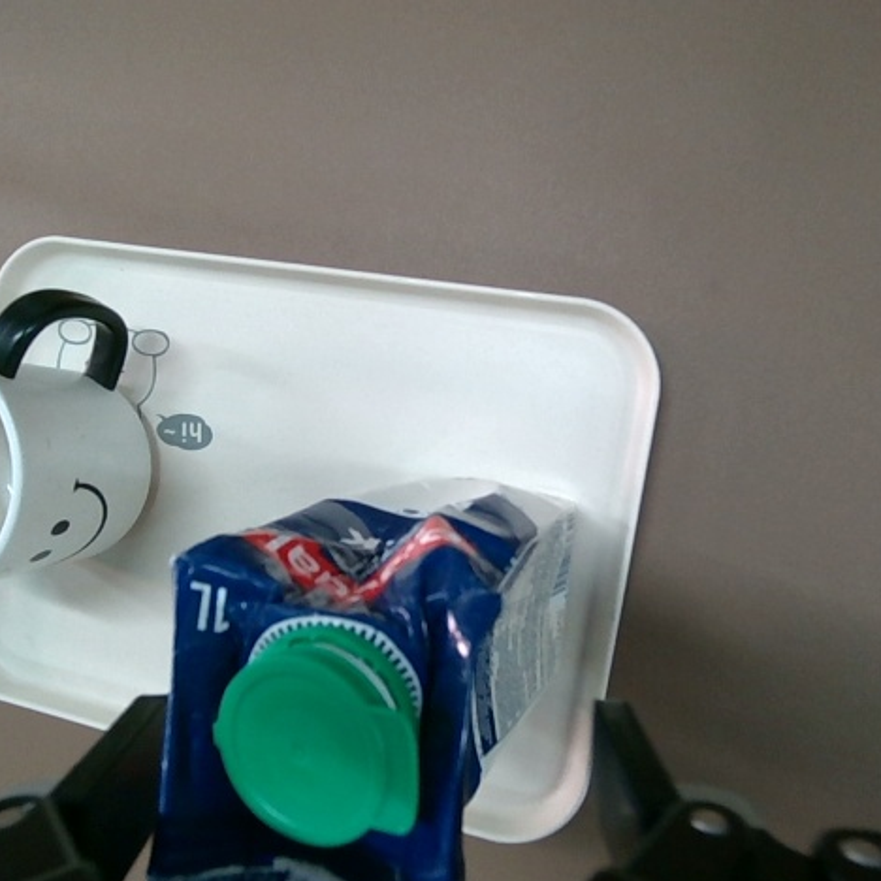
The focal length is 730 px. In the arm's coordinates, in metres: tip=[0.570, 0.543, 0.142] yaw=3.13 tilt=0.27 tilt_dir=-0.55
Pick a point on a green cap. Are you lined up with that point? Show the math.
Green cap: pixel (315, 729)
Where the gripper would land: (391, 719)
Offset right in the image ≈ 0.004 m
Offset up in the image ≈ 0.017 m
Image right, in the arm's axes = (cos(yaw), sin(yaw)) = (cos(3.13), sin(3.13)) = (-1.000, 0.012)
Image up, in the arm's axes = (-sin(yaw), cos(yaw)) = (-0.012, -1.000)
Move = offset right · image right + offset up · image up = 0.004 · (-1.000, 0.012) + 0.017 · (-0.012, -1.000) = (-0.004, -0.017) m
Target = tip + move = (0.570, 0.543) + (-0.004, -0.017) = (0.566, 0.526) m
Distance to move = √((-0.004)² + (-0.017)²) = 0.017 m
Lined up (within 0.02 m)? 0.017 < 0.02, so yes
